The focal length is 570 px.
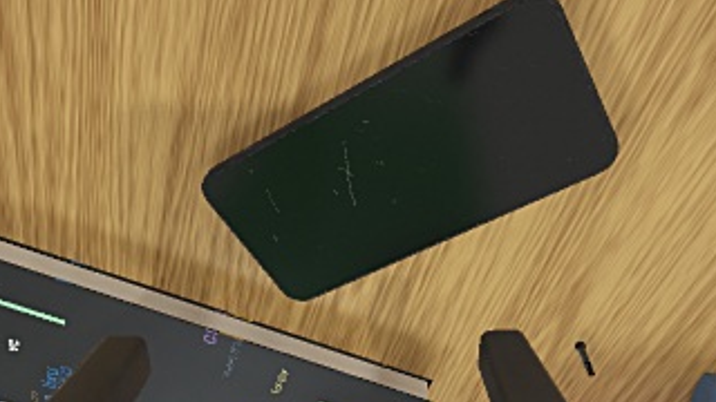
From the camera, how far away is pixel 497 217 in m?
0.215

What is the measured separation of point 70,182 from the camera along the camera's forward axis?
23.6 centimetres

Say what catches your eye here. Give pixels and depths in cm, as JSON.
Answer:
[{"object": "phone", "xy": [419, 150], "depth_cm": 20.4}]

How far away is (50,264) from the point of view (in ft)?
0.827

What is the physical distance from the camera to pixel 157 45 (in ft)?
0.669

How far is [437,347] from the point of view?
260mm
